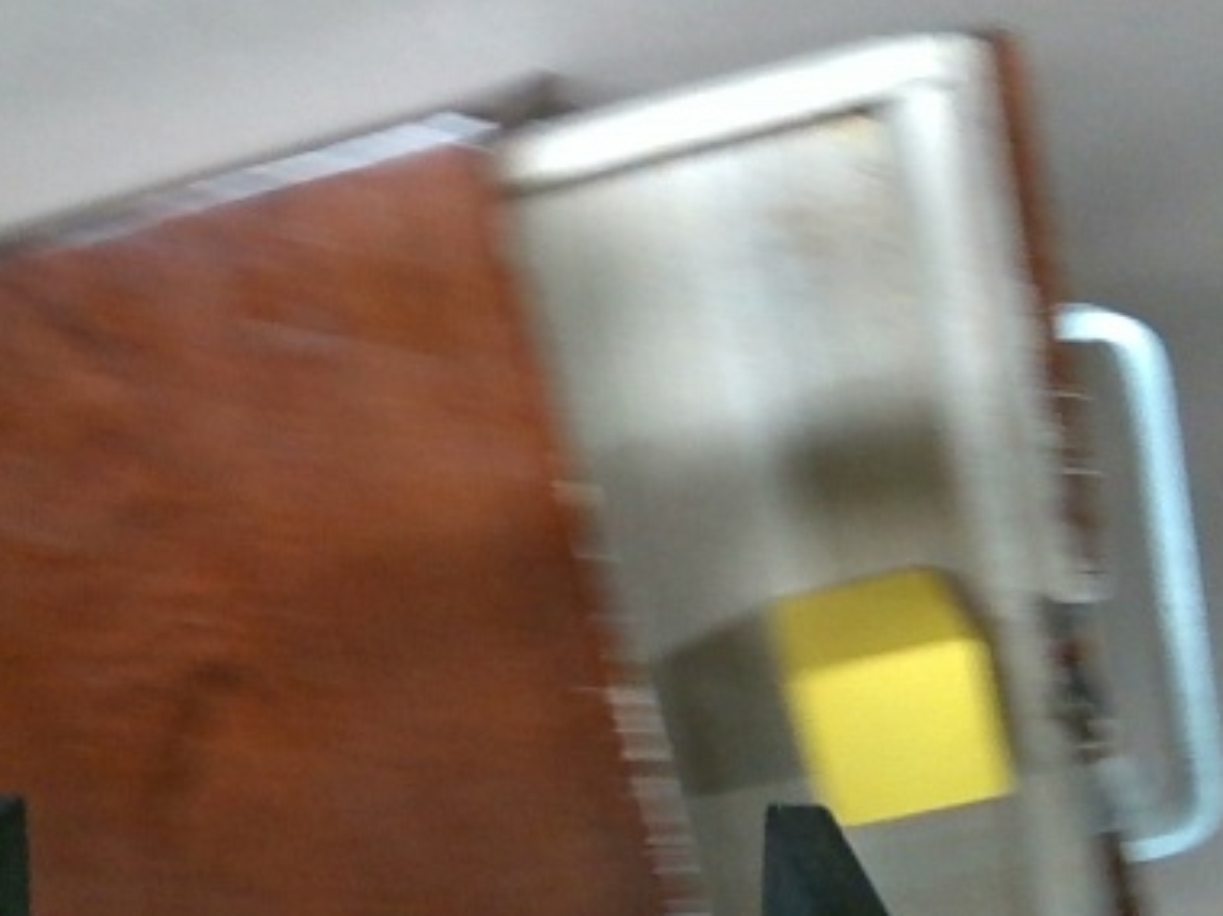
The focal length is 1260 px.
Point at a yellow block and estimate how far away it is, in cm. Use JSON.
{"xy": [889, 675], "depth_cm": 33.8}
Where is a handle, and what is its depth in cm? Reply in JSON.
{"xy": [1137, 359], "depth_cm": 34.1}
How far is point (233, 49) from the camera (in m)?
0.478
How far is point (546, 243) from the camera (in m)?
0.362
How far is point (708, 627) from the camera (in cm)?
38.9
